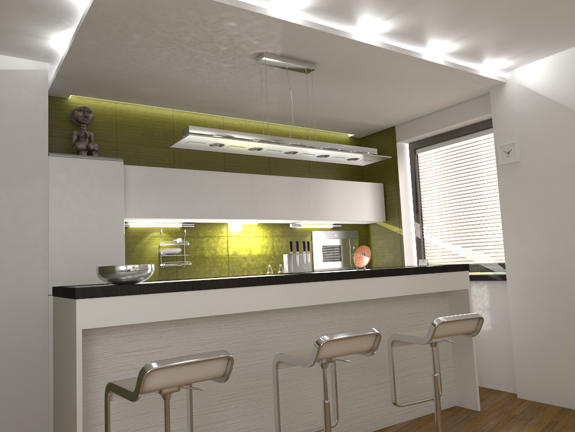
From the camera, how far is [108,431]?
2.10 metres

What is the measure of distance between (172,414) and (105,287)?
85 centimetres

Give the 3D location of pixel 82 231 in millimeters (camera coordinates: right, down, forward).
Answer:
(-1508, 114, 3669)

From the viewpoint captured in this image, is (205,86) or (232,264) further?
(232,264)

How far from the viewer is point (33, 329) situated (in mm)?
3420

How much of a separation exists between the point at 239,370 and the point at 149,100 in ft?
8.23

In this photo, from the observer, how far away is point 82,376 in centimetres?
251

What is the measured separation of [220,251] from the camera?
15.7 feet

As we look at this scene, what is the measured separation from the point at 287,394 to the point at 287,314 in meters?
0.50

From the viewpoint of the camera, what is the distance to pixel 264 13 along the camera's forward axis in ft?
9.64

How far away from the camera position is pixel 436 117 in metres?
5.06

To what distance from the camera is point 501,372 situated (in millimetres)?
4410

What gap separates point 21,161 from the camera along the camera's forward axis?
349 cm

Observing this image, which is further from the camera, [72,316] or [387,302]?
[387,302]

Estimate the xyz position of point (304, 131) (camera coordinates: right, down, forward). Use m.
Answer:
(0.19, -0.93, 5.51)

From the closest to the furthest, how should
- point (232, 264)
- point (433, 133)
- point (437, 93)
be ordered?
point (437, 93) → point (232, 264) → point (433, 133)

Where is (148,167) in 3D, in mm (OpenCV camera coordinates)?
(-1154, -403, 4135)

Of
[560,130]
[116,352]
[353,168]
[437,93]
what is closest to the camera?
[116,352]

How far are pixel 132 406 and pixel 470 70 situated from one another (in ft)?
11.3

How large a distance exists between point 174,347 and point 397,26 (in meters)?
2.49

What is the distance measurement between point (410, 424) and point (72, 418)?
7.71 ft

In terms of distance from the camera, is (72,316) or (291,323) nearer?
(72,316)

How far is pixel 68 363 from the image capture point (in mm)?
2464
